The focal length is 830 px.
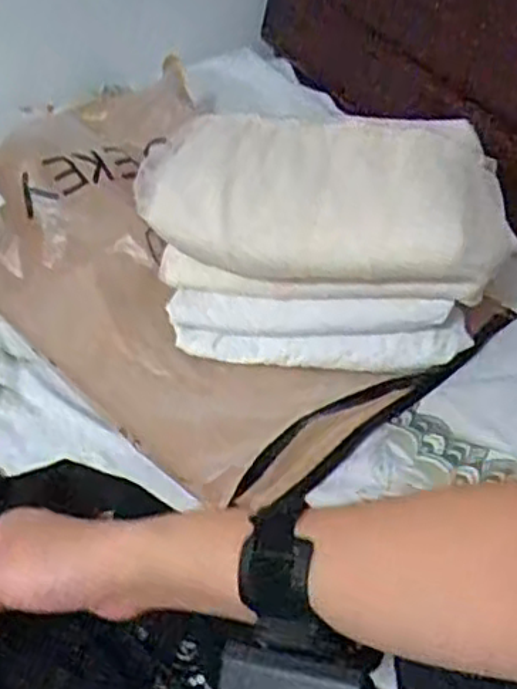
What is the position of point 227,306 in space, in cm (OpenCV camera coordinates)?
(-2.3, -2.9, 66.0)

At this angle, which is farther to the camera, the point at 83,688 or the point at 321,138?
the point at 321,138

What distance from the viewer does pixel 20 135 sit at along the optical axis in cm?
81.2

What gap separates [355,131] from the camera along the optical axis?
672mm

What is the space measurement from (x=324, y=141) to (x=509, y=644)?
0.45 m

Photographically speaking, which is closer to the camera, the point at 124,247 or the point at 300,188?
the point at 300,188

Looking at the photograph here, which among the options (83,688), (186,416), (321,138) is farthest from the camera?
(321,138)

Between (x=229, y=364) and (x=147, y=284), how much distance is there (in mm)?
104

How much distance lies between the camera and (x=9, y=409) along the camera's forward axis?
2.099 ft

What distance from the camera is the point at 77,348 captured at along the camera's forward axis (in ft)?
2.15

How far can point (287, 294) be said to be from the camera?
25.41 inches

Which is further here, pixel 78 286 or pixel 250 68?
pixel 250 68

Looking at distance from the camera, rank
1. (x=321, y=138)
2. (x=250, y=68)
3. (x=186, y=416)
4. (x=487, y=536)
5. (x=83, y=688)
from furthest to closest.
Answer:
(x=250, y=68) → (x=321, y=138) → (x=186, y=416) → (x=83, y=688) → (x=487, y=536)

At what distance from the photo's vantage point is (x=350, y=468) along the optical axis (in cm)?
59.3

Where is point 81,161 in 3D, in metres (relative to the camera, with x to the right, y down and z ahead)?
(-0.148, -0.152, 0.736)

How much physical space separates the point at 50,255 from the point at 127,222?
0.230ft

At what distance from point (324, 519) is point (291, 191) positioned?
32.0 cm

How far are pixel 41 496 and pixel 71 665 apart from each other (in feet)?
0.42

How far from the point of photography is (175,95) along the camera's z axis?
2.828 feet

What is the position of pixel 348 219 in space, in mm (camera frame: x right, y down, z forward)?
(65, -89, 611)

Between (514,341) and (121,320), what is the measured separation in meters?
0.33

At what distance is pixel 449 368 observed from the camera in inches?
25.55

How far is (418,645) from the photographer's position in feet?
1.10
